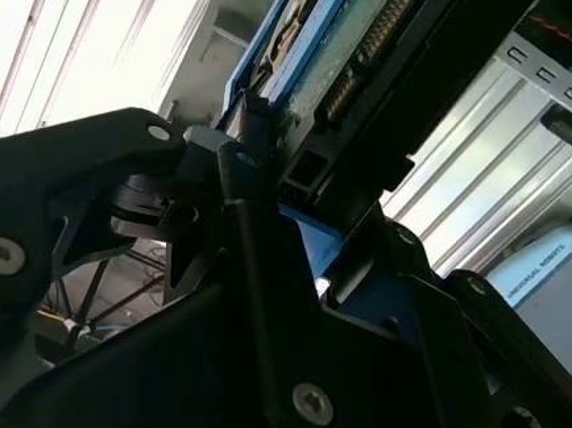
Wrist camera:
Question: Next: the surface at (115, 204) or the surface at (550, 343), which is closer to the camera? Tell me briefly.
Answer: The closer one is the surface at (115, 204).

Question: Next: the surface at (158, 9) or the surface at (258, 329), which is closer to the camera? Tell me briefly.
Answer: The closer one is the surface at (258, 329).

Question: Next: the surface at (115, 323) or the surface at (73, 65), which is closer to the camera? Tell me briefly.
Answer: The closer one is the surface at (73, 65).

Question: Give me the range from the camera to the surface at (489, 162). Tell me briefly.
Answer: 525 millimeters or so.

